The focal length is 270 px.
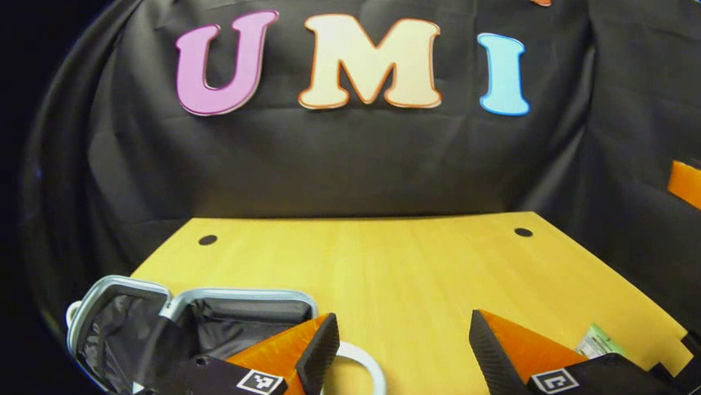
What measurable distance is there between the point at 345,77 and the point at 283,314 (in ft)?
1.811

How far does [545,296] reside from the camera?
33.4cm

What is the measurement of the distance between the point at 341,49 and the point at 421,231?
533mm

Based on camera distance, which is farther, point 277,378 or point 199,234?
point 199,234

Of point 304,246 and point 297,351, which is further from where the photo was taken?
point 304,246

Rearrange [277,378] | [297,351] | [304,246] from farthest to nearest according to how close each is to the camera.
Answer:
1. [304,246]
2. [297,351]
3. [277,378]

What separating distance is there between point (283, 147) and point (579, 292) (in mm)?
739

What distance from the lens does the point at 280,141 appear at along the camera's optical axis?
24.35 inches

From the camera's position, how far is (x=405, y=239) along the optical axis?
57.8cm

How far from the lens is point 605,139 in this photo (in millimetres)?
504

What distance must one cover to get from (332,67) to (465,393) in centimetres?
71.2

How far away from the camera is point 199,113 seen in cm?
57.7

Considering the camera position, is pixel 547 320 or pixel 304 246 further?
pixel 304 246

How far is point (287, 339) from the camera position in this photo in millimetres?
104

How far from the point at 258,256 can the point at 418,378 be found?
1.345 feet

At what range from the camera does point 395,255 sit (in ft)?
1.694

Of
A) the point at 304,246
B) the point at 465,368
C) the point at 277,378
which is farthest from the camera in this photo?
the point at 304,246

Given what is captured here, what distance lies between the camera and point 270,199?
0.684 meters

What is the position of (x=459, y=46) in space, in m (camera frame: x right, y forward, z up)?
(0.250, 0.527, 0.447)

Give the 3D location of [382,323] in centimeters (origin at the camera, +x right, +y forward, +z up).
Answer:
(3.8, 33.9, -20.6)

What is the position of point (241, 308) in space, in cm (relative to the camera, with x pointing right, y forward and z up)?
(-15.7, 31.0, -16.5)

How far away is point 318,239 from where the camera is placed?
594mm

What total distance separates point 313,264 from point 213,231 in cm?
33.1
